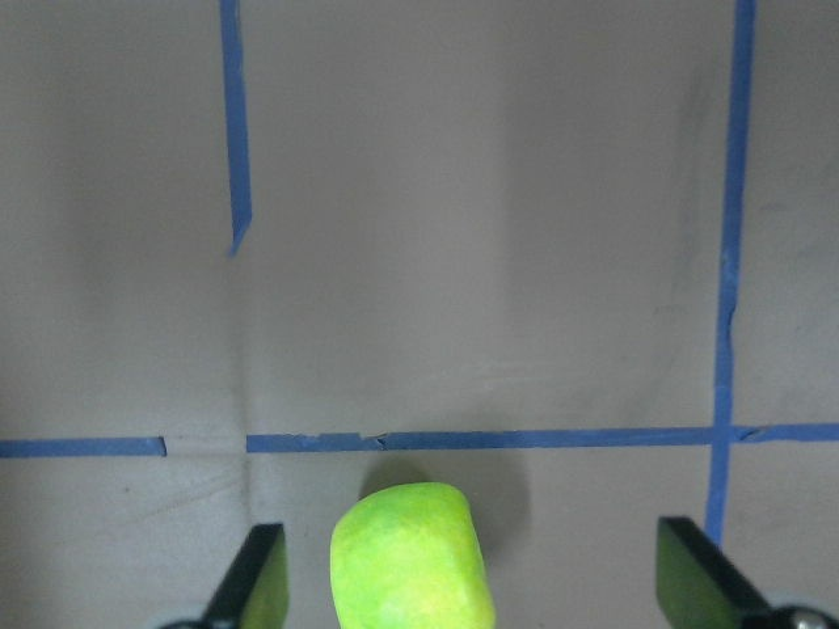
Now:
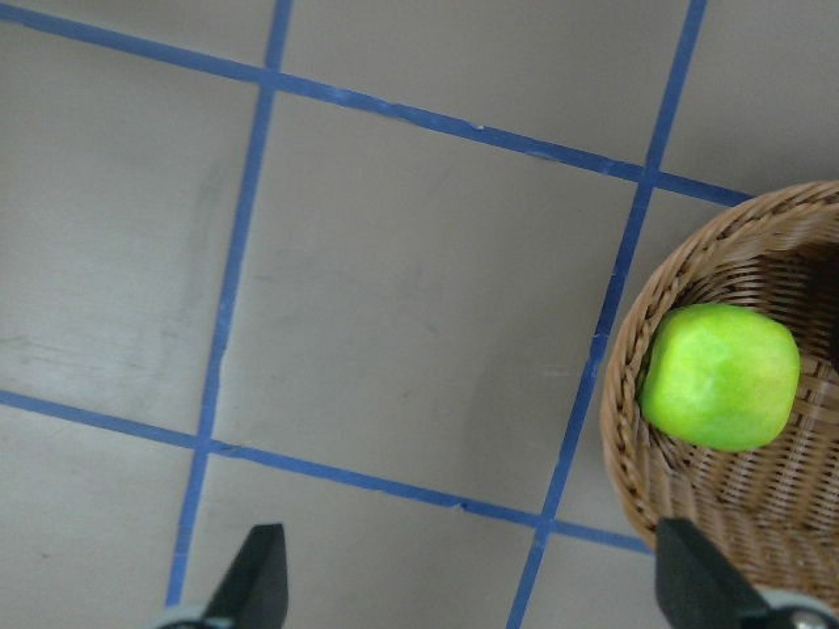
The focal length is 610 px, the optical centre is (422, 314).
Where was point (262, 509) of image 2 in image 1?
[807, 497]
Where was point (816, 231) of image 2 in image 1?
out of view
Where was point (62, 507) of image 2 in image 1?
[556, 557]
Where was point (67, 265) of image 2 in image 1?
[526, 255]
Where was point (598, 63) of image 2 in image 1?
out of view
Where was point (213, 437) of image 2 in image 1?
[732, 422]
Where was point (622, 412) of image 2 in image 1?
out of view
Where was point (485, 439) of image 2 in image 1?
out of view
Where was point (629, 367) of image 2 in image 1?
out of view
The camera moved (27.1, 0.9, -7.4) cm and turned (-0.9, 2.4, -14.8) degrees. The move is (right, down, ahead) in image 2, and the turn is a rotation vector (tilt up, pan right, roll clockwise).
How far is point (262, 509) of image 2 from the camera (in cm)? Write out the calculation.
Match in image 1: (807, 497)
Lens distortion: small
Without the rotation = (807, 497) rotated by (0.9, -2.4, 14.8) degrees = (714, 569)
Disparity in x = 714 - 262 = 452 px
Pixels from centre = 714 - 422 = 292 px
Depth = (focal length · move right - pixels from centre · move ahead) / disparity = (610 · 27.1 - 292 · (-7.4)) / 452 = (16531 - (-2160.8)) / 452 = 18691.8 / 452 = 41.4 cm
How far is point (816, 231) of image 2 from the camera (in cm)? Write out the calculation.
Match in image 1: out of view, so can't triangulate
Depth by eye ≈ 33.9 cm
